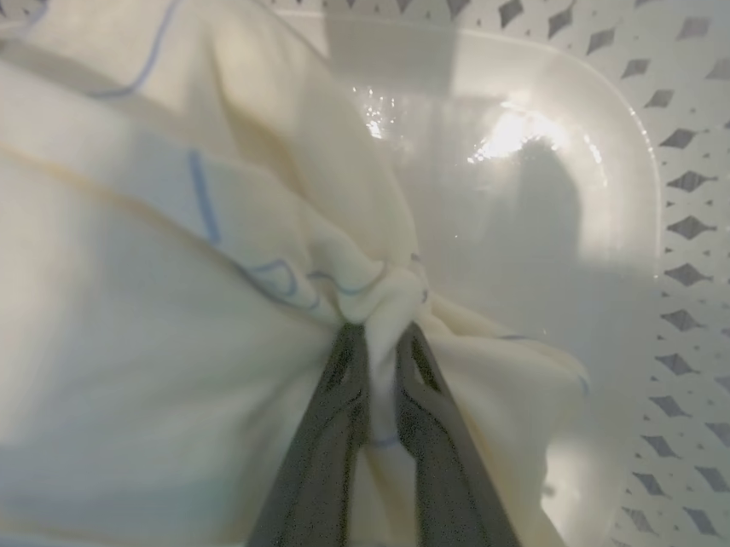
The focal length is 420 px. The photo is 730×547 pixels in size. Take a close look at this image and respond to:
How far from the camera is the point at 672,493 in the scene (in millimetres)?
154

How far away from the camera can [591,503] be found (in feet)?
0.518

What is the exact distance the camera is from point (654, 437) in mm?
153

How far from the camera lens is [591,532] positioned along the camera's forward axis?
0.160 m

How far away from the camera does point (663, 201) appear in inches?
5.30

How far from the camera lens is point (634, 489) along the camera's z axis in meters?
0.158

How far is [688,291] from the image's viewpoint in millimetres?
138
